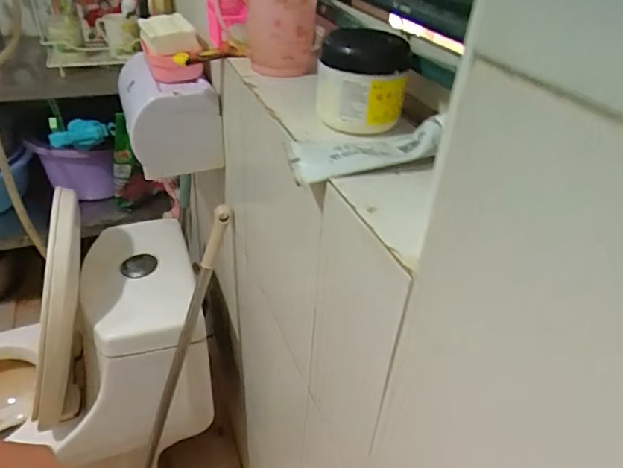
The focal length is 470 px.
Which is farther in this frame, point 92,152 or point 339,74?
point 92,152

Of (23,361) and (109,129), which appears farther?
(109,129)

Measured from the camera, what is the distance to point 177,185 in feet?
3.799

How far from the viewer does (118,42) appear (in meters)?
1.130

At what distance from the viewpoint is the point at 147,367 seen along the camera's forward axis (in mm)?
780

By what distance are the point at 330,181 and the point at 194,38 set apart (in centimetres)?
42.2

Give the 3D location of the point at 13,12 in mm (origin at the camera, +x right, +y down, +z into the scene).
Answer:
(-822, -612, 1291)

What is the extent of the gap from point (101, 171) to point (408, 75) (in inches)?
43.24

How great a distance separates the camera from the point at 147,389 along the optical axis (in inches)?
31.53

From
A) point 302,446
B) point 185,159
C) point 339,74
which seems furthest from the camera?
point 302,446

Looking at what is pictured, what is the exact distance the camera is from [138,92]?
27.22 inches

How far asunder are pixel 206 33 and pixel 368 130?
1.117ft

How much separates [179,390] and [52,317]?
0.842ft

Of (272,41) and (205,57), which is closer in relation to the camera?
(272,41)

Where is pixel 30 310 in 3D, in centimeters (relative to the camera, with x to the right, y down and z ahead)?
(-89.4, 24.3, 149.0)

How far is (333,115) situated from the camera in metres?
0.412

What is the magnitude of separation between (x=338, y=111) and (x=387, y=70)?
5.3 cm

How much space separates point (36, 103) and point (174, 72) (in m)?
0.695

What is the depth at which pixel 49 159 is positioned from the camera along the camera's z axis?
129.3 centimetres

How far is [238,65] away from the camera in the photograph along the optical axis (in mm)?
591

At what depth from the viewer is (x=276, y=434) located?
1022 millimetres

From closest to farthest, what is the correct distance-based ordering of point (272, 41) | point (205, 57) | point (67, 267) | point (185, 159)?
point (272, 41)
point (205, 57)
point (67, 267)
point (185, 159)

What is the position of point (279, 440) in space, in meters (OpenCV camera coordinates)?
(-0.071, 0.450, 1.021)
